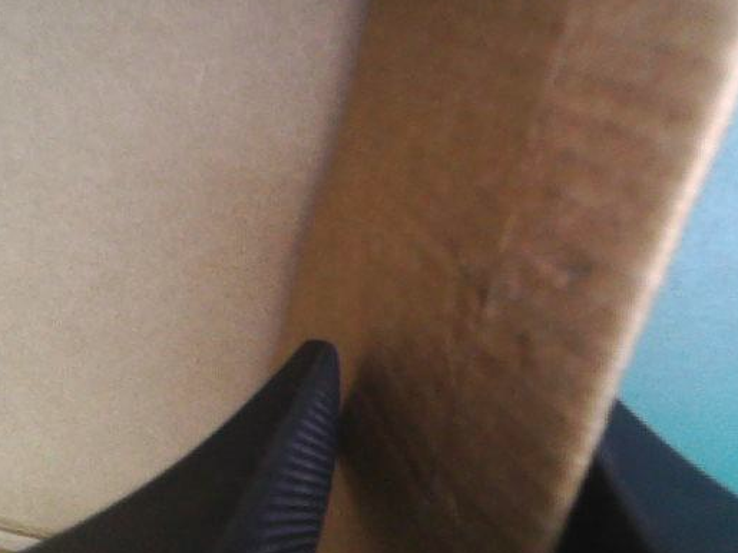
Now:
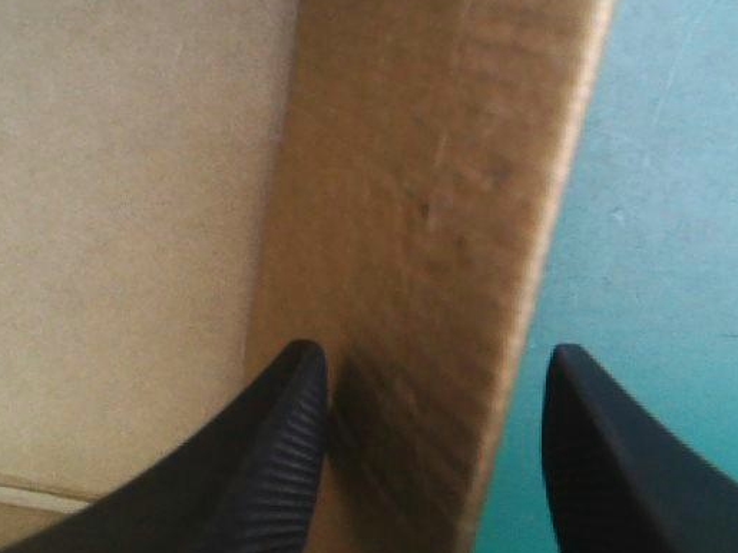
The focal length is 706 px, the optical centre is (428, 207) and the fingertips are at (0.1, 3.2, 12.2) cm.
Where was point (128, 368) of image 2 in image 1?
[128, 412]
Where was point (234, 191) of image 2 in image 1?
[250, 230]
